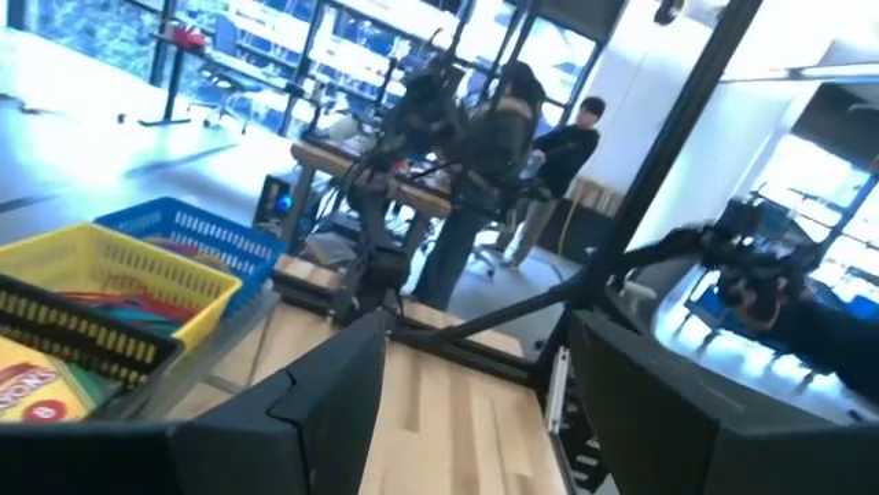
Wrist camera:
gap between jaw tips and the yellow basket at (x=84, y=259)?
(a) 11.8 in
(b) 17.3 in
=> b
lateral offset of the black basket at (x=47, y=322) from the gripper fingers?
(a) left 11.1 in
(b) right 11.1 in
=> a
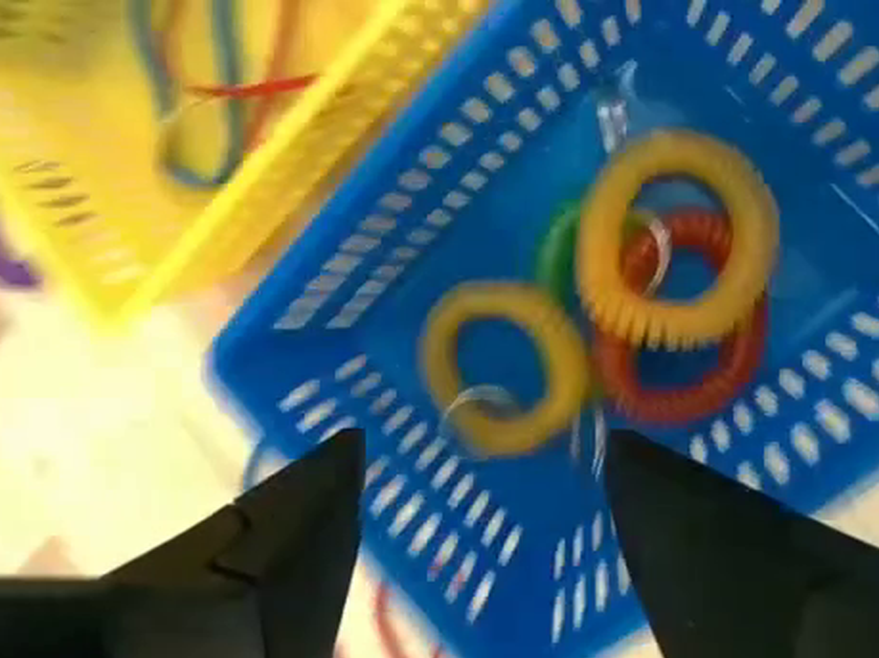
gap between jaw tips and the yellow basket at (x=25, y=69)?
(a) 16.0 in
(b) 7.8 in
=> b
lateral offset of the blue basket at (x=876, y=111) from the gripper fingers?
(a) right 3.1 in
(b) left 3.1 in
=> a
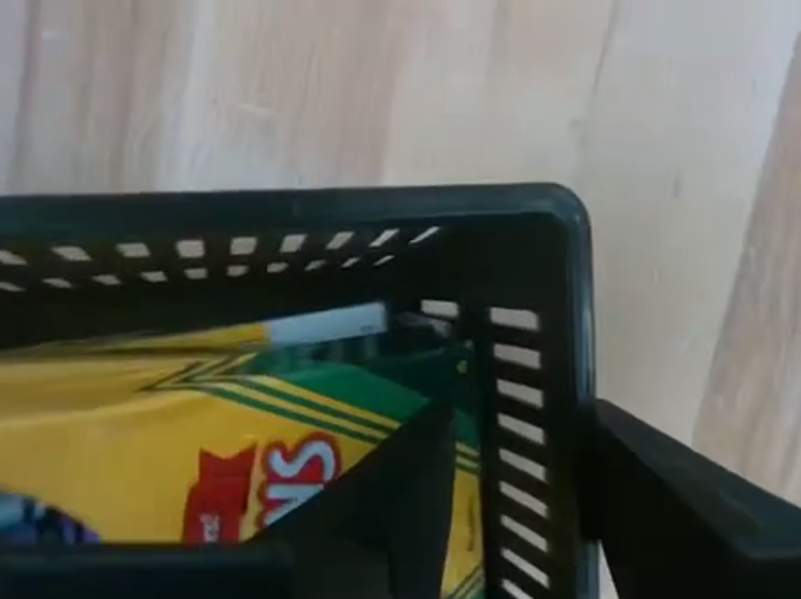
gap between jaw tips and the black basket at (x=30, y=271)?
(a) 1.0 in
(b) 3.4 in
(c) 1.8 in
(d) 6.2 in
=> b
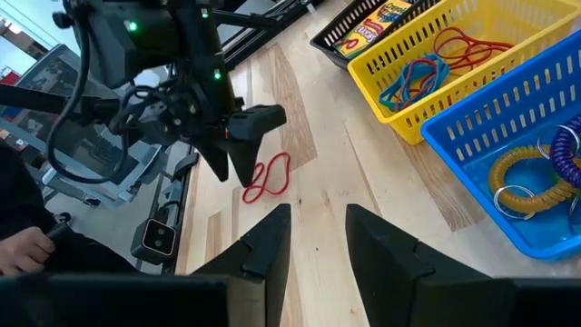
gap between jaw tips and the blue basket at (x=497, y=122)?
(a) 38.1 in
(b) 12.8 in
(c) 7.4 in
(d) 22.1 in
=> c
